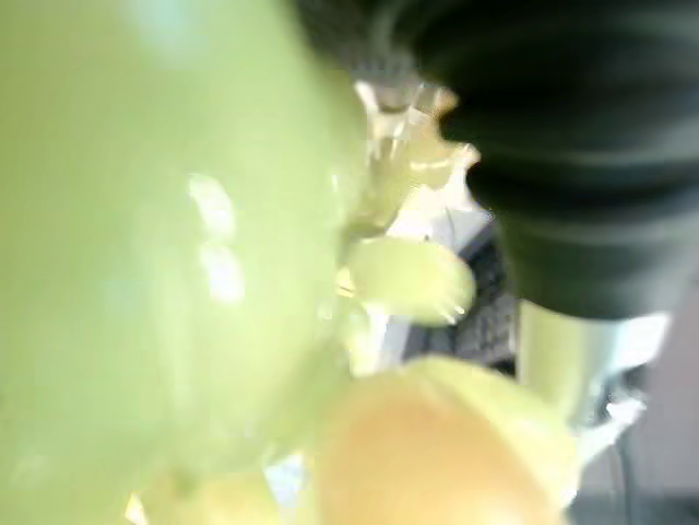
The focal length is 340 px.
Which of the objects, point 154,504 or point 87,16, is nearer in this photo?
point 87,16

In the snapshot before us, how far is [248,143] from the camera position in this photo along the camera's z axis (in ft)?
0.26

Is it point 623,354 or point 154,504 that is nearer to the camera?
point 623,354

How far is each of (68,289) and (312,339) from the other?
0.08 m

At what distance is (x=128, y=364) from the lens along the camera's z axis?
10.7 cm

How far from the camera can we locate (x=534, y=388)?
0.08 metres

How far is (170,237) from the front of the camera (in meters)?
0.08

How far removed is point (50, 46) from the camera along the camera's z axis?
6.1cm

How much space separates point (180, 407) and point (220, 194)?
7.9 centimetres

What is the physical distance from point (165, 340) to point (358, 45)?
0.329 feet

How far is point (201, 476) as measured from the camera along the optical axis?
12.5 cm

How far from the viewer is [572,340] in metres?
0.07

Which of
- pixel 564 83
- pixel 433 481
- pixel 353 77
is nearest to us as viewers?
pixel 564 83

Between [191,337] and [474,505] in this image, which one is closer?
[474,505]

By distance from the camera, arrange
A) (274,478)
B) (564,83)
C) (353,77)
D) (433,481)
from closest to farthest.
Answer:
(564,83)
(433,481)
(353,77)
(274,478)

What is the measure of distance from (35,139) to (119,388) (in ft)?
0.25

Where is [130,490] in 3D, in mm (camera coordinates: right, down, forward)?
(-80, 73, 121)

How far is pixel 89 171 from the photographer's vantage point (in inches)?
2.67

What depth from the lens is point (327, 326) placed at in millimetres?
106

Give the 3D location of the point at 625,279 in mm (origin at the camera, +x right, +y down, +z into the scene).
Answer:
(43, -1, 56)

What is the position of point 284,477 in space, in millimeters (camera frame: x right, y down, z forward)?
(-27, 73, 130)

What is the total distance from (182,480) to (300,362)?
58 mm
